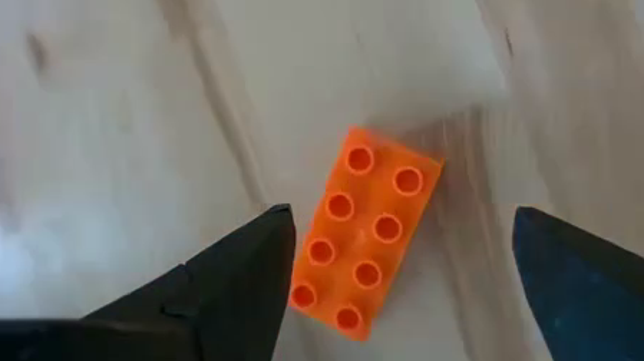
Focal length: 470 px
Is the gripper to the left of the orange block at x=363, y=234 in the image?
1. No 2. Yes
1. No
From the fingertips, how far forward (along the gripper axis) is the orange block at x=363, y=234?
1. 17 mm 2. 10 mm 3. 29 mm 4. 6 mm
3. 29 mm
